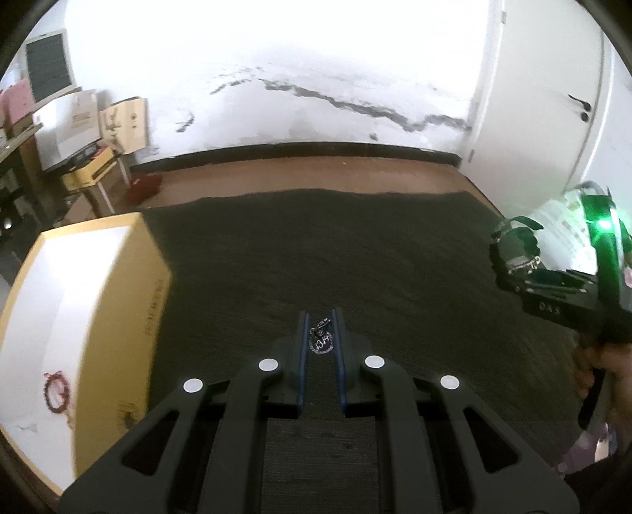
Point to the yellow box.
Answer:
(79, 336)

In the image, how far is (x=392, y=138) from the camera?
57.98 inches

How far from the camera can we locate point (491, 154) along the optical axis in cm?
123.5

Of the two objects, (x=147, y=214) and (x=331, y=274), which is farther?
(x=147, y=214)

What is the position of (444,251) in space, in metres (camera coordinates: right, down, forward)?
(0.203, -0.008, 0.348)

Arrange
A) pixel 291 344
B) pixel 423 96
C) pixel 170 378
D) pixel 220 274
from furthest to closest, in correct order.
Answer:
1. pixel 423 96
2. pixel 220 274
3. pixel 170 378
4. pixel 291 344

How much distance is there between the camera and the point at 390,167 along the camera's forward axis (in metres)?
1.491

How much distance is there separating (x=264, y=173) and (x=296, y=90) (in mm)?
541

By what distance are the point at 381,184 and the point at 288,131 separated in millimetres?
661

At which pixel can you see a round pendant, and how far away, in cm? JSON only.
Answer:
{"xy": [321, 342], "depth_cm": 12.4}

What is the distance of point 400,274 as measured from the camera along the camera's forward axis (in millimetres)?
313

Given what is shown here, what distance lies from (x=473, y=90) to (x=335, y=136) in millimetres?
1129

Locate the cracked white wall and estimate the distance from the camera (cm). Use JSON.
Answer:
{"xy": [316, 99], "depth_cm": 122.9}

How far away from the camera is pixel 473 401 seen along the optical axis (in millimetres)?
51

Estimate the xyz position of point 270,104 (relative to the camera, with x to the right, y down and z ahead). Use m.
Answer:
(-0.272, -0.894, 1.217)

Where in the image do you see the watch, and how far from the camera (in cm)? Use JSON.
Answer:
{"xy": [518, 253], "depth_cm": 19.2}

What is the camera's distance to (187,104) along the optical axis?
108.7 centimetres

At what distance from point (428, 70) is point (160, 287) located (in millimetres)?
1762

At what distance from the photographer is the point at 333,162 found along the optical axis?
1466 mm

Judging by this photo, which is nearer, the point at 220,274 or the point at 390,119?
the point at 220,274

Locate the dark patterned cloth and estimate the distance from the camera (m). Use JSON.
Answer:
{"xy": [356, 257], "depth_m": 0.330}

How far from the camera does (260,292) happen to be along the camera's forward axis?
0.930ft
